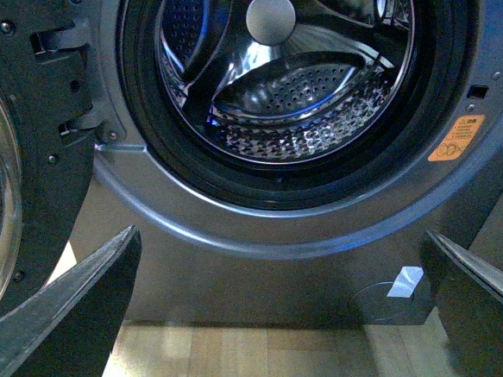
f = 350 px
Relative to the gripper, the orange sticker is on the right.
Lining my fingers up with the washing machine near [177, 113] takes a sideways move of one hundred millimetres to the left.
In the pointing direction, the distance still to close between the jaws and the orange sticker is two hundred ninety-two millimetres.
